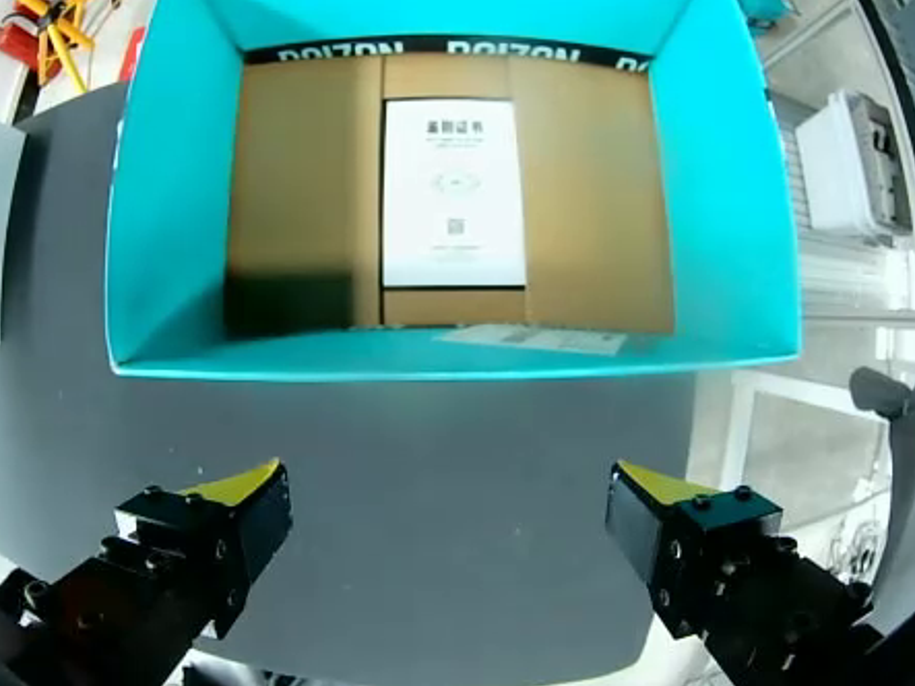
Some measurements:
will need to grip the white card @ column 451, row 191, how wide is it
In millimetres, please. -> 113 millimetres
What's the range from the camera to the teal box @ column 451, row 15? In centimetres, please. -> 29 centimetres or so.
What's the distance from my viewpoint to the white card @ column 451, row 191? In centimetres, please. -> Roughly 34 centimetres.
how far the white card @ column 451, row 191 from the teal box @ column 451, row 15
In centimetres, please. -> Estimated: 15 centimetres.
